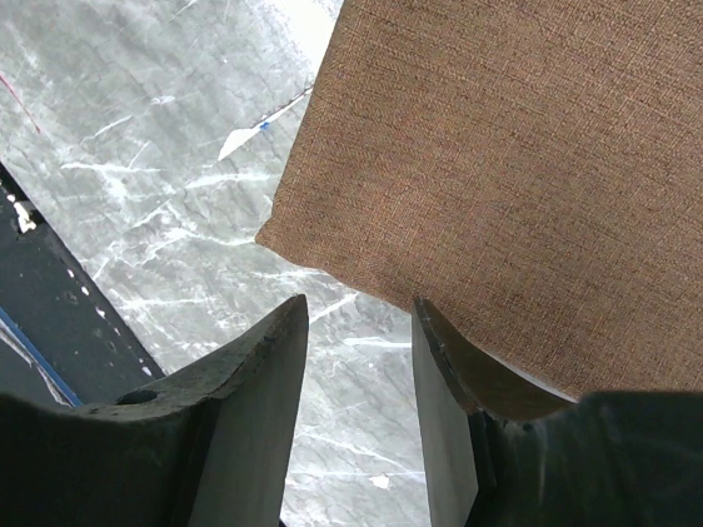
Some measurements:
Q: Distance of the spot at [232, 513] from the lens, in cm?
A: 7.8 centimetres.
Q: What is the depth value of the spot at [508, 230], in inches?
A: 6.9 inches.
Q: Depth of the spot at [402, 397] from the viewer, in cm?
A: 22.6 centimetres.
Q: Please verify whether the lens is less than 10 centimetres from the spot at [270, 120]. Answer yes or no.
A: No.
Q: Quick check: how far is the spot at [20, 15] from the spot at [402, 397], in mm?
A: 232 millimetres.
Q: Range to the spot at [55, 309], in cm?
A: 26.8 centimetres.
